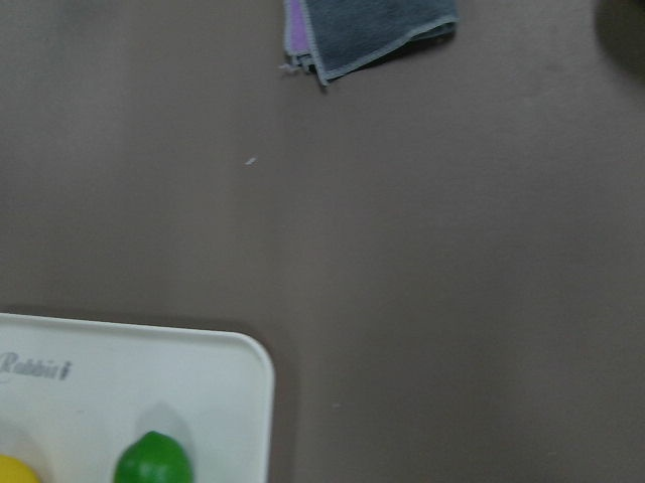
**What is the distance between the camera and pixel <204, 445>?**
35.5 cm.

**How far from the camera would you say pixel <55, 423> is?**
39.6 cm.

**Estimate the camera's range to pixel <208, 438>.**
35.5 cm.

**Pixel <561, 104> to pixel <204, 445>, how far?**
35.6 cm.

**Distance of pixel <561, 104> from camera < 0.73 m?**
Yes.

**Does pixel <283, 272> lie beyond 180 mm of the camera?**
Yes.

